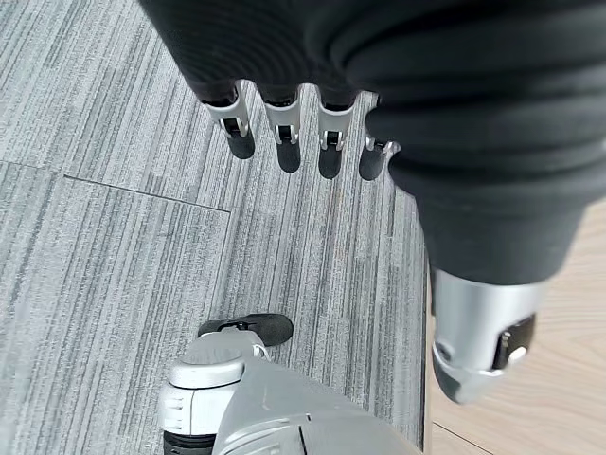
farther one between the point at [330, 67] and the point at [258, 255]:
point at [258, 255]
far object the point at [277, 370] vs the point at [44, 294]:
point at [44, 294]
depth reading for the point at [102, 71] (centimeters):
63.8
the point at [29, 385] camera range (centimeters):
51.0
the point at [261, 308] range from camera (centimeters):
64.3
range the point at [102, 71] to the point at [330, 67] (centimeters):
79.6
